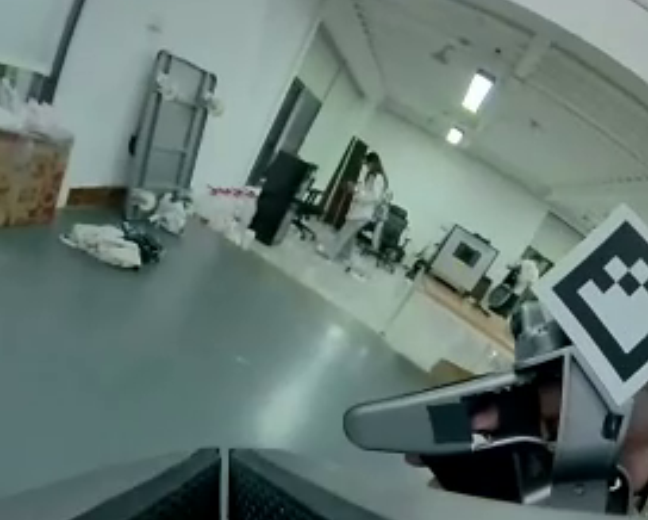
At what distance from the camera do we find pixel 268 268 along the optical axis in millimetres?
2711

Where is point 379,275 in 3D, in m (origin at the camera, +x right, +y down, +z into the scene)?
(0.925, 0.251, 6.095)

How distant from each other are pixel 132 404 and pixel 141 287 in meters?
0.737

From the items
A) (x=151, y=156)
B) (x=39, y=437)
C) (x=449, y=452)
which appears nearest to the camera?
(x=449, y=452)

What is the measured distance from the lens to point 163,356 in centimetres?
122.0

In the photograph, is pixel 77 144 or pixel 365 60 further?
pixel 365 60

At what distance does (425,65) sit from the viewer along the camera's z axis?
4608mm

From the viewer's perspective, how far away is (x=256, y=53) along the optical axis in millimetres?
2858

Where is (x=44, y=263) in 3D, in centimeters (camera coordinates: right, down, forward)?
(-119.5, 0.5, 124.7)

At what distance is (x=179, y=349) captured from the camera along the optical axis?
1314 mm

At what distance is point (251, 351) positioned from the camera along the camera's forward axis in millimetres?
1586

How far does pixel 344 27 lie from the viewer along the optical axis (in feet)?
13.980

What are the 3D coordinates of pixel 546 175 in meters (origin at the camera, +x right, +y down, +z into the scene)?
(3.846, -1.426, 6.023)

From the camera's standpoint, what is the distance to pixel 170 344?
130.5 centimetres

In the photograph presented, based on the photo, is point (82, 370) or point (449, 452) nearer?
point (449, 452)

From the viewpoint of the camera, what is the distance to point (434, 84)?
509.0 centimetres

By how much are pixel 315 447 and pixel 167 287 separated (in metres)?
1.034

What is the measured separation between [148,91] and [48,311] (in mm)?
1529

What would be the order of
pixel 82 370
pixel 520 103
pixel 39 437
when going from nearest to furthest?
pixel 39 437 → pixel 82 370 → pixel 520 103

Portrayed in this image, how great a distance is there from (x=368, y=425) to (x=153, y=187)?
245.8 cm

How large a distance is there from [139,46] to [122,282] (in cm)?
141.0

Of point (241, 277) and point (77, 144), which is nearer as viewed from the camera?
point (77, 144)

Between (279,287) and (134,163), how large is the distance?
4.224 feet
